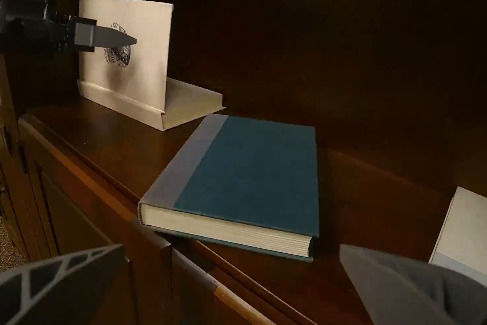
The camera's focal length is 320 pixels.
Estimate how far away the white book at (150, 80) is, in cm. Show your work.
Actual size ≈ 18.3 cm
Edges: (150, 126), (151, 1)
Size in the image = √((151 − 150)² + (126 − 1)²) = 125 px
Distance from the camera = focal length × actual size / size in the image = 320 × 18.3 / 125 = 46.8 cm
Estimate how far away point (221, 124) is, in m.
0.454
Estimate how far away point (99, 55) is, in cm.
54.2
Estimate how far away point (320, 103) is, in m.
0.478
